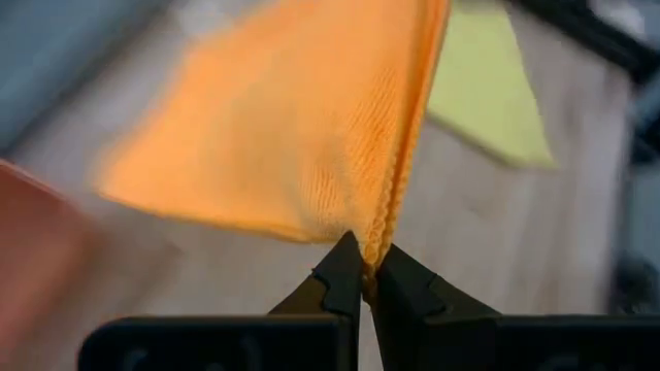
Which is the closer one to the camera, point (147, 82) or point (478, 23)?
point (147, 82)

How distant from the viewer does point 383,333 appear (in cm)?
8.2

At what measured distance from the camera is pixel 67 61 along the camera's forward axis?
1.271 feet

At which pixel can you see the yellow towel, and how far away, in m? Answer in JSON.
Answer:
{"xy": [484, 98], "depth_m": 0.518}

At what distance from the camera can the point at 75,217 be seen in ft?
1.137

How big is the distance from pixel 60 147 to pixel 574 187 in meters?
0.685

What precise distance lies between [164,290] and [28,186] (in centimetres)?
17.3

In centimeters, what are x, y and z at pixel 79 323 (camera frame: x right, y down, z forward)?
(-24.6, 13.2, 32.1)

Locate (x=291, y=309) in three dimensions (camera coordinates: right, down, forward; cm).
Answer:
(-0.7, 2.2, 6.0)

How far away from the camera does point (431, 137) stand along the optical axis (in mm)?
476

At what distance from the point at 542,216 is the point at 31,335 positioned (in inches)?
24.12

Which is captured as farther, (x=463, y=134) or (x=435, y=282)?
(x=463, y=134)

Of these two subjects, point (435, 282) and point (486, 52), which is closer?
point (435, 282)

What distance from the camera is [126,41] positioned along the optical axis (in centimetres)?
42.0

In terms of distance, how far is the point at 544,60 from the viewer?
576 mm

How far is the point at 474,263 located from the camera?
43.0 cm

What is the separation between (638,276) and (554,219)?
0.117 m

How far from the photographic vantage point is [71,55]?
39.2 centimetres
